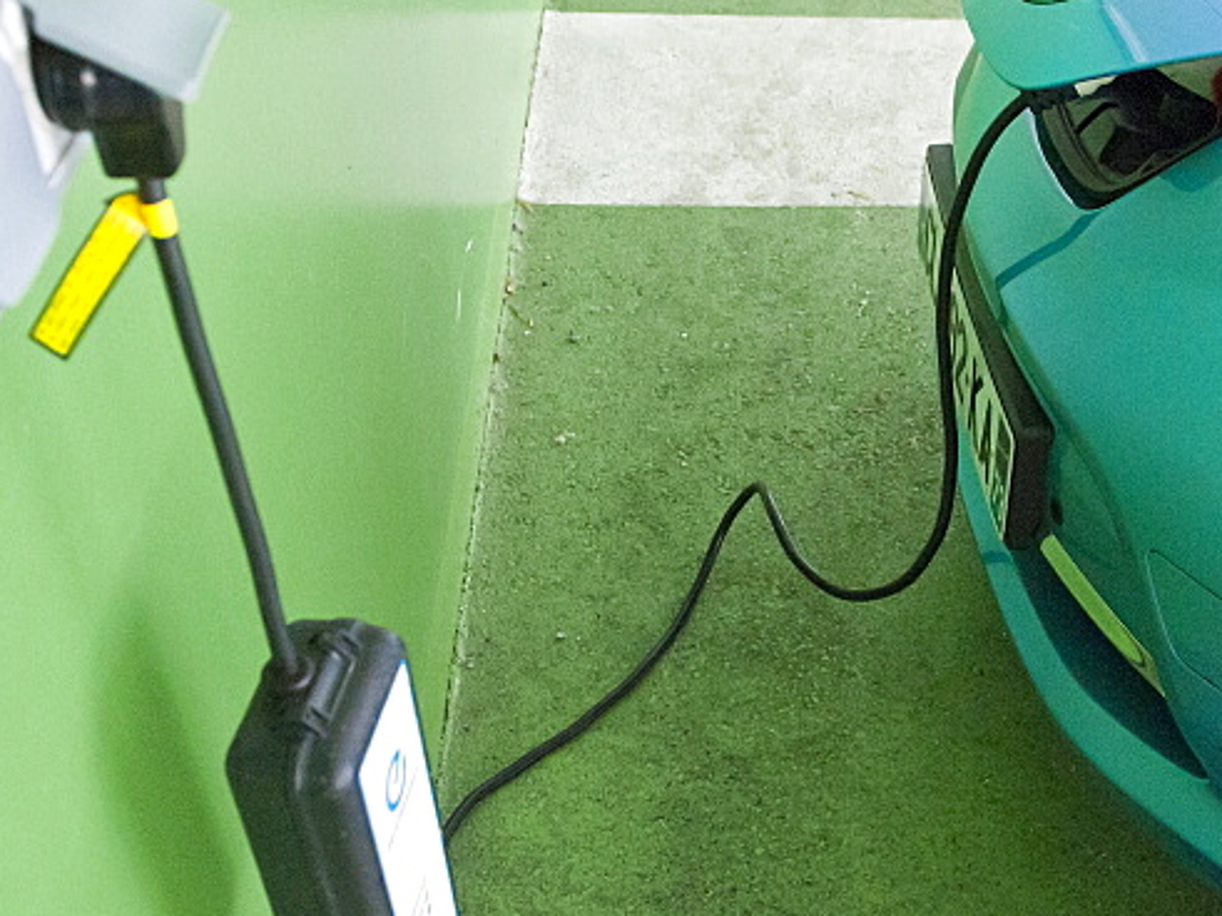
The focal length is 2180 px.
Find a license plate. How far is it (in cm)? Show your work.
Position in the image: (994, 399)
Opposite edges: (929, 155), (1034, 543)
Size in the image = sqrt((1034 - 929)^2 + (543 - 155)^2) = 402 px
Physical size: about 29.0 cm
Depth = focal length * physical size / size in the image = 2180 * 29.0 / 402 = 157.3 cm
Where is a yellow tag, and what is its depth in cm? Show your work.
Position in the image: (90, 275)
Opposite edges: (46, 349), (138, 200)
Size in the image = sqrt((138 - 46)^2 + (349 - 200)^2) = 175 px
Physical size: about 6.6 cm
Depth = focal length * physical size / size in the image = 2180 * 6.6 / 175 = 82.2 cm
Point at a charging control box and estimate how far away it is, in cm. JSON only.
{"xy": [349, 840], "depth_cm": 100.9}
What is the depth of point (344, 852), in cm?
101.3
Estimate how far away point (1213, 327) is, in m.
1.393
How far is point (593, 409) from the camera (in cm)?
231.3
